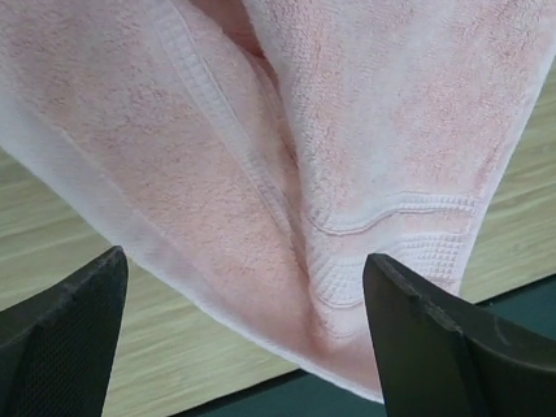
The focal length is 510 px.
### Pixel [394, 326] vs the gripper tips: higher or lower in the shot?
In the shot, pixel [394, 326] appears lower than the gripper tips.

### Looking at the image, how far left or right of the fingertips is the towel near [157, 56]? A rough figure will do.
3 centimetres left, roughly.

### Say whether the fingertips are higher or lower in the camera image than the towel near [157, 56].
The fingertips are lower in the camera image.

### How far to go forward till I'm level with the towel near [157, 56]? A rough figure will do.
Around 7 centimetres to go.

